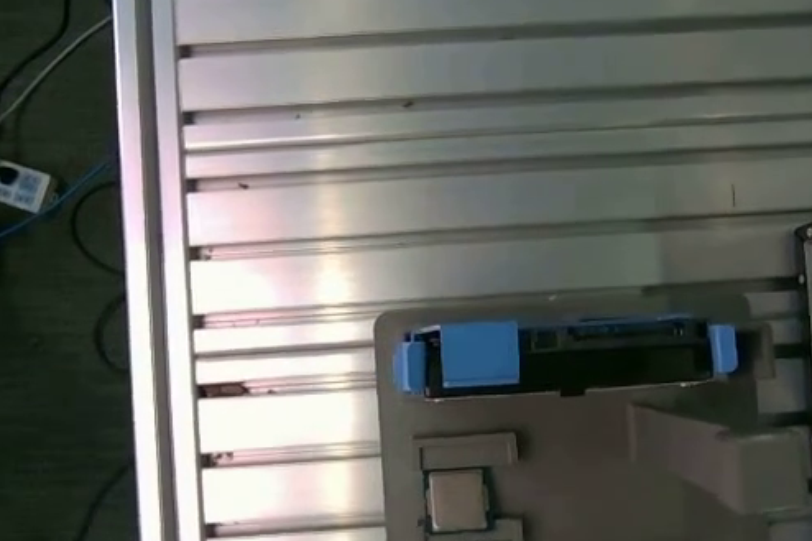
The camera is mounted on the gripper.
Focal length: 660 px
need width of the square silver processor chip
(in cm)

around 3.2 cm

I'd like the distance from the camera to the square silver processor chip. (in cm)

around 35.8 cm

